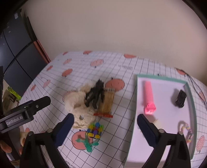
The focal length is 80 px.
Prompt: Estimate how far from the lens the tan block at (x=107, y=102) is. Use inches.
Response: 8.9

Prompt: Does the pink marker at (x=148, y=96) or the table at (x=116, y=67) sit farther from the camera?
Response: table

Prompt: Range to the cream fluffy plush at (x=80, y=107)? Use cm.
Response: 21.6

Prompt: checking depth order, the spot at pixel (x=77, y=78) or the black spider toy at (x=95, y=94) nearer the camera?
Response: black spider toy at (x=95, y=94)

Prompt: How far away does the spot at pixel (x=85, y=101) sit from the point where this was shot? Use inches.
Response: 9.3

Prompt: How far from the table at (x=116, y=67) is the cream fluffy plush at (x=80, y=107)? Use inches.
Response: 9.2

